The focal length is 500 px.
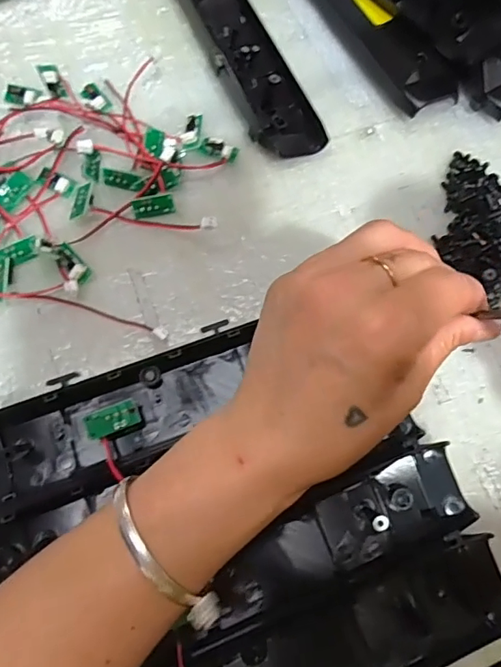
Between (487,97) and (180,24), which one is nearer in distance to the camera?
(487,97)

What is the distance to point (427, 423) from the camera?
1.004ft

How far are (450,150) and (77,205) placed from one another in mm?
275

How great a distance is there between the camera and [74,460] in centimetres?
29.9

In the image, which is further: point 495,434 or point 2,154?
point 2,154

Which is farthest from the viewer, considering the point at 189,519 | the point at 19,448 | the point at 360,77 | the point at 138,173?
the point at 360,77

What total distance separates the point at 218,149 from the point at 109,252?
0.363 feet

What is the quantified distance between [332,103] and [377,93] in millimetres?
35

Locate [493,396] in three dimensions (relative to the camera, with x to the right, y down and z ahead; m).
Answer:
(0.154, 0.040, 0.314)

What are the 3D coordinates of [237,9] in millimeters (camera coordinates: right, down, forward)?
(-10, -268, 410)

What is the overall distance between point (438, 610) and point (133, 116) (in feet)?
1.23

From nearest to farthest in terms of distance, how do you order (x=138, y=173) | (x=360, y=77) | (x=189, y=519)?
(x=189, y=519) → (x=138, y=173) → (x=360, y=77)

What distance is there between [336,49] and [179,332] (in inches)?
10.65

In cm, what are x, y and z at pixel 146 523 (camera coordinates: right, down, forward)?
(-3.9, 7.1, 18.5)

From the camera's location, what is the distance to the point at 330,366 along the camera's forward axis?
17.1cm

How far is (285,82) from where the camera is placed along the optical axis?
14.91 inches

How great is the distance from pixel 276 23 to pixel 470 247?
9.67 inches

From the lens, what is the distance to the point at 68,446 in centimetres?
30.0

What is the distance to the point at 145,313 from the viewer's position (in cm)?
32.5

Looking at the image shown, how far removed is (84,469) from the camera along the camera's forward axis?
30.2 centimetres

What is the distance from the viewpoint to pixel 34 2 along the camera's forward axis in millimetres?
407

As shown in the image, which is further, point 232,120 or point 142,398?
point 232,120

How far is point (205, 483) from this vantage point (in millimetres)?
187
